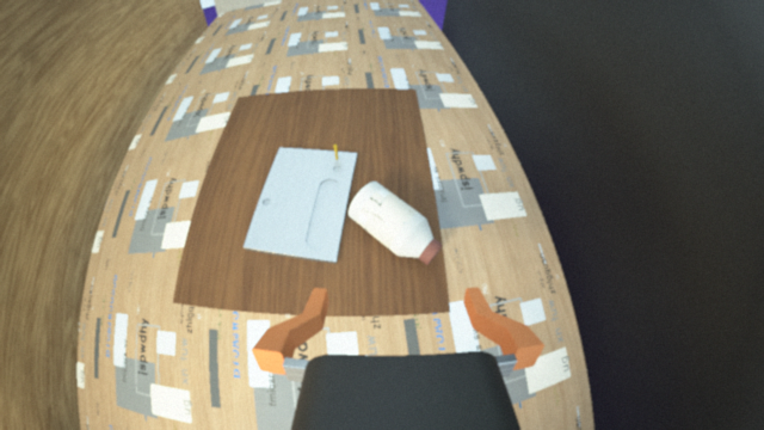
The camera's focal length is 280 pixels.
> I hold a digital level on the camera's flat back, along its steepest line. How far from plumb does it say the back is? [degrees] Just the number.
61
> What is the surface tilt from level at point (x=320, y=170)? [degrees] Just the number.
0
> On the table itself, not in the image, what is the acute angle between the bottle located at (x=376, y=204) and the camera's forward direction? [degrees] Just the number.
53
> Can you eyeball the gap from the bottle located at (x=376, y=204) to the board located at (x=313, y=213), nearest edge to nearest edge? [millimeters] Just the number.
11
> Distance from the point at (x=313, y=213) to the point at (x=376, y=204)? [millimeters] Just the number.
97
